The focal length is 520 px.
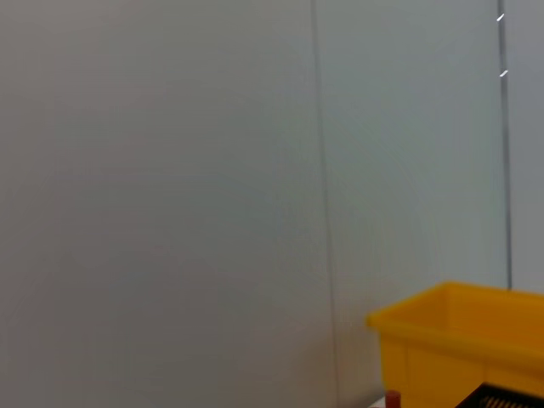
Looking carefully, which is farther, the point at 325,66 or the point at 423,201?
the point at 423,201

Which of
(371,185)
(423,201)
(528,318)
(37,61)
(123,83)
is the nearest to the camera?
(37,61)

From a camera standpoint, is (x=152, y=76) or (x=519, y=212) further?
(x=519, y=212)

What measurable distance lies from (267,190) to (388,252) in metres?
0.192

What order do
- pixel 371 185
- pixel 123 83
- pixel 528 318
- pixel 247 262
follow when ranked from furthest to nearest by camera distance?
pixel 371 185 > pixel 528 318 > pixel 247 262 > pixel 123 83

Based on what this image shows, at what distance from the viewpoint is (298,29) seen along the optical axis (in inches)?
17.83

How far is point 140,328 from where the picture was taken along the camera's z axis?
1.150 ft

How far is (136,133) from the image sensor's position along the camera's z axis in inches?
13.59

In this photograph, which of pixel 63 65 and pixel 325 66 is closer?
pixel 63 65

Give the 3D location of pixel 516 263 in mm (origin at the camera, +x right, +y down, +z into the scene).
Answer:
(368, 86, 770)

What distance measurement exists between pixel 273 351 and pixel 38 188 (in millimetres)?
235

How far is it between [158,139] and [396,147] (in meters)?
0.299

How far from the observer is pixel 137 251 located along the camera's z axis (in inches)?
13.68

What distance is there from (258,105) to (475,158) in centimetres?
40.0

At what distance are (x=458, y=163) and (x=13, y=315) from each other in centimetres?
54.9

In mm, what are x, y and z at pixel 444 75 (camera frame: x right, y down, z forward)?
(217, -159, 635)

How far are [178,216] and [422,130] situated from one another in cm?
34.8

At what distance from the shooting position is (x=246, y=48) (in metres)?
0.411

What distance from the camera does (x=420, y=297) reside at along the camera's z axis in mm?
479

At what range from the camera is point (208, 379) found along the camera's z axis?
0.392 m

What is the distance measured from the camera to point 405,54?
1.880 ft

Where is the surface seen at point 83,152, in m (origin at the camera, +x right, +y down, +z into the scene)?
(-0.112, -0.033, 0.321)

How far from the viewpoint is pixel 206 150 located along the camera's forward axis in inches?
15.16
